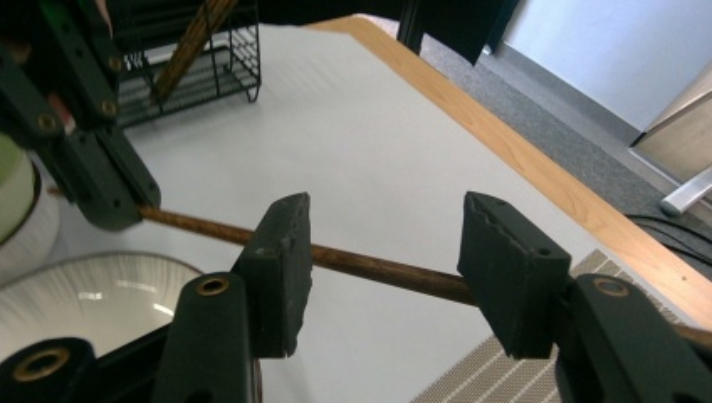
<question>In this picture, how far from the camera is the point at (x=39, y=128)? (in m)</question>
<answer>0.130 m or so.</answer>
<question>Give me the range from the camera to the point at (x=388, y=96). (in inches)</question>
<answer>About 17.0 in.</answer>
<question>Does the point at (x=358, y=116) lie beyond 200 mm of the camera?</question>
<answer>yes</answer>
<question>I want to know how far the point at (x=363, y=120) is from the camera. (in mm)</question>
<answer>That's 401 mm.</answer>
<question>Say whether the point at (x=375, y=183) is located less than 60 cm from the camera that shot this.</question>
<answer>yes</answer>
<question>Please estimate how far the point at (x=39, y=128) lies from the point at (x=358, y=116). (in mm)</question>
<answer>Straight line: 306 mm.</answer>
